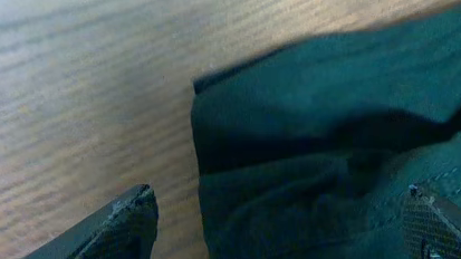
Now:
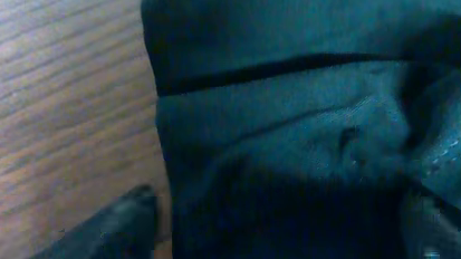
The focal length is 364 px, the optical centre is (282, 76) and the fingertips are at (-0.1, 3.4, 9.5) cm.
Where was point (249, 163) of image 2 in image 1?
[253, 217]
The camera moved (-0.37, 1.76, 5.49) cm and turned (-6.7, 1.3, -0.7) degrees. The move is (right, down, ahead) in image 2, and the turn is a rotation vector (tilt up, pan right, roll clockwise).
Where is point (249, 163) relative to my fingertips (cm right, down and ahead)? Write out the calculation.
Match in image 1: (253, 217)
Lens distortion: small
Corrected for the turn = (253, 217) rotated by (6.7, -1.3, 0.7) degrees = (244, 170)
Shift in y = 170 - 163 = 7 px, too small to triangulate
Depth by eye ≈ 9.3 cm
Right of the camera = (x - centre x) * depth / focal length = (249 - 282) * 9.3 / 364 = -0.8 cm
Down from the camera = (y - centre y) * depth / focal length = (163 - 76) * 9.3 / 364 = 2.2 cm
Offset = (right, down, depth) - fingertips = (-0.8, 2.2, 9.3) - (-0.1, 3.4, 9.5) = (-0.7, -1.2, -0.2) cm
Would closing now pinch that exact spot? maybe
